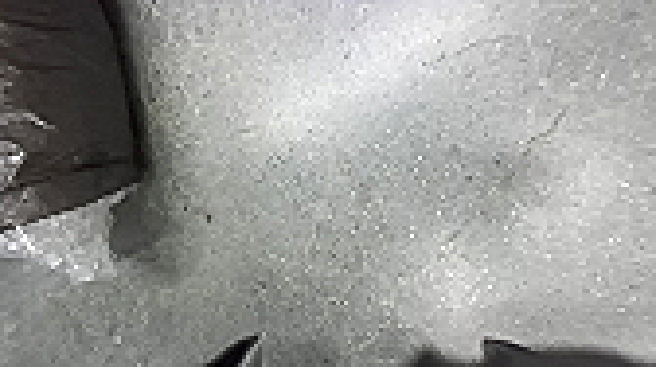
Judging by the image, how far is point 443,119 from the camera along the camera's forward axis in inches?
9.38

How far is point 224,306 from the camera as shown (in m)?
0.323

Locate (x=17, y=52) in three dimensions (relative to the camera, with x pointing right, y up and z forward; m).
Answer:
(-0.241, 0.103, 0.274)

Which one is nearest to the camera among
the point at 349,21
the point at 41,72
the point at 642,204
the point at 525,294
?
the point at 642,204

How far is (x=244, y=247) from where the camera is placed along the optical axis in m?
0.310

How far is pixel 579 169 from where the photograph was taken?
21.0 centimetres

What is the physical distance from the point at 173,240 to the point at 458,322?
0.863 feet

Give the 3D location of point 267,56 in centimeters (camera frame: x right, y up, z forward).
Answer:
(-4.9, 10.4, 28.9)

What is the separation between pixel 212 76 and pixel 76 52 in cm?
12.1

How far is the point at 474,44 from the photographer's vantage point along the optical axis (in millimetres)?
228

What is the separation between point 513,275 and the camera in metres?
0.227

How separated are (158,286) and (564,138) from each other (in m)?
0.368

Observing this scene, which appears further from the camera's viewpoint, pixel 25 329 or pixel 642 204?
pixel 25 329

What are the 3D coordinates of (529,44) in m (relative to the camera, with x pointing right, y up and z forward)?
(0.123, 0.085, 0.216)

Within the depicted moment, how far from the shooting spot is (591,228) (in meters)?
0.209

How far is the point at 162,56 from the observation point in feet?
1.096

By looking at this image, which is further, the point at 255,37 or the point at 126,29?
the point at 126,29

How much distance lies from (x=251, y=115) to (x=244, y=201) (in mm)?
74

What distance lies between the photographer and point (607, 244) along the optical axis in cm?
20.7

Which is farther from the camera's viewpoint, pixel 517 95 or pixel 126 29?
pixel 126 29

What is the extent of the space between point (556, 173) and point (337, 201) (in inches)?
5.70

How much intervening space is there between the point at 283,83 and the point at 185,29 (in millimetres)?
117

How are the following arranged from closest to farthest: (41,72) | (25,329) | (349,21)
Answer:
(349,21), (41,72), (25,329)
